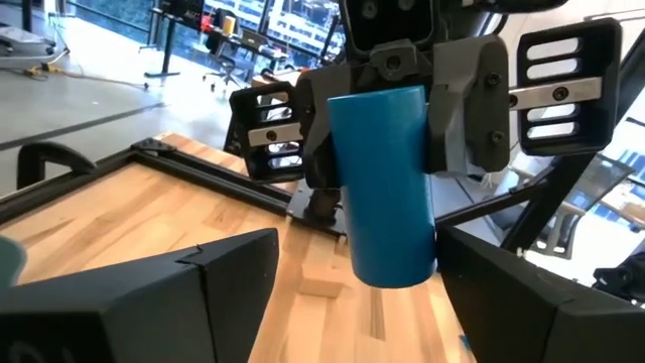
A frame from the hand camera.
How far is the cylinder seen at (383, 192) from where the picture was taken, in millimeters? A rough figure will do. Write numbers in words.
ninety-six millimetres
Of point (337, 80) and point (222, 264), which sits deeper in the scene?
point (337, 80)
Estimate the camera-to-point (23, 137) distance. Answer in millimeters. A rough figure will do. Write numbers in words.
one thousand nine hundred ninety-two millimetres
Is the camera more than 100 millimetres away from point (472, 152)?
yep
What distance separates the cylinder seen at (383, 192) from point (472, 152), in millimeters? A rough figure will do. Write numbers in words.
seventy millimetres
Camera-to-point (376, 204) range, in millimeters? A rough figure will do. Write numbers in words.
ninety-eight millimetres
